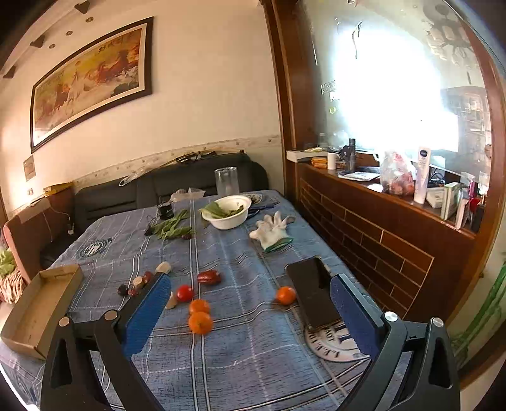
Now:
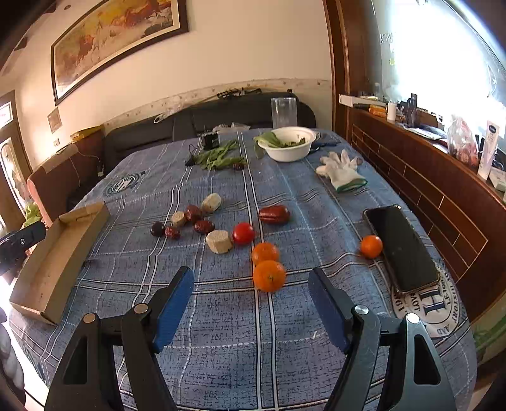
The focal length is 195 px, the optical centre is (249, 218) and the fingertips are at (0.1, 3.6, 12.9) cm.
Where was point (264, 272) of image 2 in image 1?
[196, 320]
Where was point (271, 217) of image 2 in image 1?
[206, 280]
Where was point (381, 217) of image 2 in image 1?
[300, 270]
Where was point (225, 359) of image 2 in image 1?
[169, 378]
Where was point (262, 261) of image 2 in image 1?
[195, 312]
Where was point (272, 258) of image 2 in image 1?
[203, 310]
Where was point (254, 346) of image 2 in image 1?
[189, 370]
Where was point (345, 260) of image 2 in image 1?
[260, 308]
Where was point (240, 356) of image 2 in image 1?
[180, 376]
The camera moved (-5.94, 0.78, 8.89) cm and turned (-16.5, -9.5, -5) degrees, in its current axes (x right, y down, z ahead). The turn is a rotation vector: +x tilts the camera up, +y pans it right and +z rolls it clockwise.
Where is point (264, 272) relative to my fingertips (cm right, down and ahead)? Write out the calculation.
Same point in image 1: (196, 320)
Lens distortion: too large to triangulate
Estimated depth ≈ 20.0 cm
Right of the camera ≈ 1.6 cm
Down from the camera ≈ 5.7 cm
From the fingertips = (right, down, depth) - fingertips = (1.6, 5.7, 20.0) - (0.1, 3.6, 12.9) = (1.5, 2.1, 7.1) cm
If I closed now, would that point be between the fingertips? no
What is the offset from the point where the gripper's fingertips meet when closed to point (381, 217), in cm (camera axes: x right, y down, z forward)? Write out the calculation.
Same point in image 1: (300, 270)
Lens distortion: too large to triangulate
Estimated depth ≈ 25.7 cm
Right of the camera ≈ 20.9 cm
Down from the camera ≈ 0.0 cm
From the fingertips = (right, down, depth) - fingertips = (20.9, 0.0, 25.7) - (0.1, 3.6, 12.9) = (20.8, -3.6, 12.8) cm
If I closed now, would that point be between the fingertips? no
